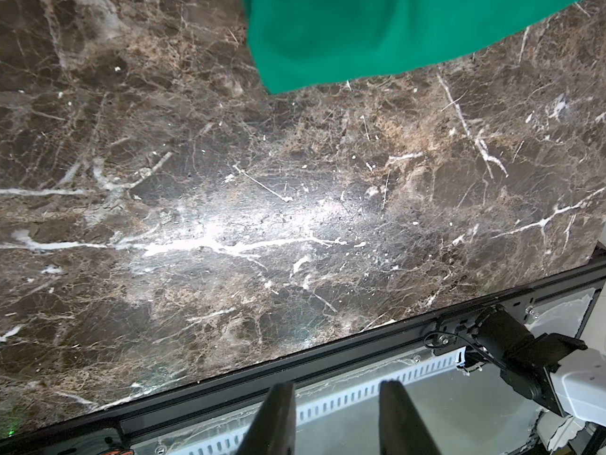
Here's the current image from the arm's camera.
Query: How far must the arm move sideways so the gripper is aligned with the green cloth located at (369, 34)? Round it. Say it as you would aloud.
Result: Right by three centimetres
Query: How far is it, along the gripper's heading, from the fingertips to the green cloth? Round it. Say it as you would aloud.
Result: Twenty-three centimetres
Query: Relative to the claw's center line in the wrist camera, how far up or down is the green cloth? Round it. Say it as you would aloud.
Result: Up by ten centimetres
